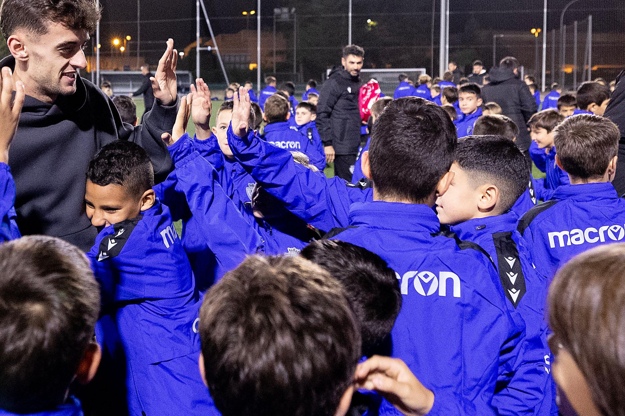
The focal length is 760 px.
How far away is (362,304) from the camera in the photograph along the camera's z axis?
1943mm

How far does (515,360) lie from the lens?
8.00 ft

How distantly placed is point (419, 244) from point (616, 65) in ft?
85.4

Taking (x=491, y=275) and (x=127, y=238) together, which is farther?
(x=127, y=238)

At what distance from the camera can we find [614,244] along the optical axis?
1.24 metres

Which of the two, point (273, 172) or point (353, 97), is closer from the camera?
point (273, 172)

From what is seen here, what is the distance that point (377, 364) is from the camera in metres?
1.56

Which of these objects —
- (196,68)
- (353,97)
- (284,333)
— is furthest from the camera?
(196,68)

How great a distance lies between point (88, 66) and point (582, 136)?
216 cm

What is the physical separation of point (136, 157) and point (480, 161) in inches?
55.7

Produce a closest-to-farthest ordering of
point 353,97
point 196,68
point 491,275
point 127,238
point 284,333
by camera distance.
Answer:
point 284,333 → point 491,275 → point 127,238 → point 353,97 → point 196,68

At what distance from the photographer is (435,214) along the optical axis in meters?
2.45

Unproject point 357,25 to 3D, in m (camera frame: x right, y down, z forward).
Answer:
(1.69, -6.73, 27.96)

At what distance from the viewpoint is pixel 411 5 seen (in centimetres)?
2718

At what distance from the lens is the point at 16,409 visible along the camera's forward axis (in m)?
1.50

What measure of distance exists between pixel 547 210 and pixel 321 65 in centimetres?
2661

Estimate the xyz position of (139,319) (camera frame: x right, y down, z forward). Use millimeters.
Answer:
(-631, 410, 2857)

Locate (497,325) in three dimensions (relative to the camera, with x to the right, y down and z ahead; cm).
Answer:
(56, 36, 227)

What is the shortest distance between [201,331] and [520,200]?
3.88 metres

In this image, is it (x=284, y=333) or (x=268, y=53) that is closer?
(x=284, y=333)

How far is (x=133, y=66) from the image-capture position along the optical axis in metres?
31.5

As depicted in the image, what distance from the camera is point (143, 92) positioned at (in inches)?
370

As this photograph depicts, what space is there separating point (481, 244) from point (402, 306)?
0.80 metres
